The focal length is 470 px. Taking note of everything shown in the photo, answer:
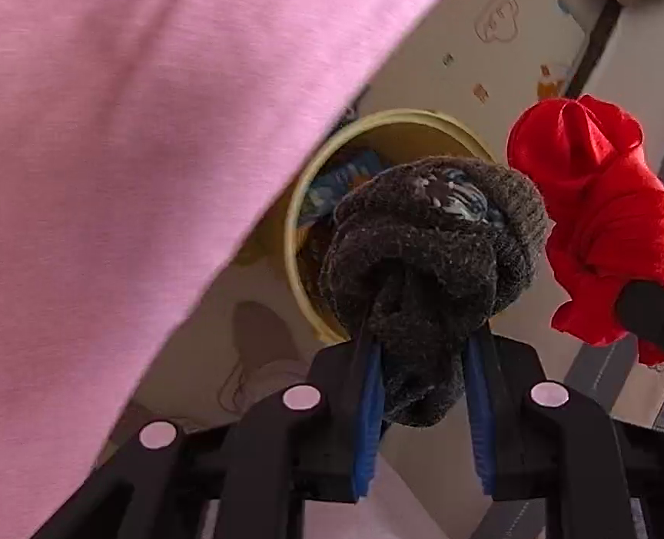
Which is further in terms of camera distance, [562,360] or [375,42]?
[562,360]

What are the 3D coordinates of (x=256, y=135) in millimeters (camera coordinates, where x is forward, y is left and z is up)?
(217, 37, 62)

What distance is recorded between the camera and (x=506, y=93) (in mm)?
855

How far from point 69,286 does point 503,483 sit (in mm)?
190

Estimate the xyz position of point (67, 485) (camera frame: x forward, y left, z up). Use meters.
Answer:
(0.212, 0.150, -0.123)

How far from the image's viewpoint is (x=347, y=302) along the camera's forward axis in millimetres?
118

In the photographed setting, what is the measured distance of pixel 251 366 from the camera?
77.1 centimetres

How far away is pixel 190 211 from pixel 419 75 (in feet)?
2.289

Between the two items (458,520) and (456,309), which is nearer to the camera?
(456,309)

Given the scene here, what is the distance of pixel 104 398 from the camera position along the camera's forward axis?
213mm

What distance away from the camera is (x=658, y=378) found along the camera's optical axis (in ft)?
1.373

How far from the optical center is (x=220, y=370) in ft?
2.481

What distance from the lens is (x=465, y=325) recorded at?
105mm

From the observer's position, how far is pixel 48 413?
190mm

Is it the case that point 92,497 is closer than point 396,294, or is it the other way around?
point 92,497

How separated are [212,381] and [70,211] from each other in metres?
0.616

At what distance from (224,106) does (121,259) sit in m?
0.083

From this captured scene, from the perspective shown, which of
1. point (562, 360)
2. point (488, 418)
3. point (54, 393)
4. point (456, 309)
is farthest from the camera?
point (562, 360)

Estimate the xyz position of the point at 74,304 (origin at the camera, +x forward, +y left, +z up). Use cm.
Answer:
(19.2, 11.7, -2.0)

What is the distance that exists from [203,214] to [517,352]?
16.7cm

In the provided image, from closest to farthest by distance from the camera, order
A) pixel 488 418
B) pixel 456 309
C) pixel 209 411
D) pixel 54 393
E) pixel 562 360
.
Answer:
1. pixel 488 418
2. pixel 456 309
3. pixel 54 393
4. pixel 562 360
5. pixel 209 411

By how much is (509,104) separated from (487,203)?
0.874 meters

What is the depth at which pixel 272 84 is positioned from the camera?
0.209 meters
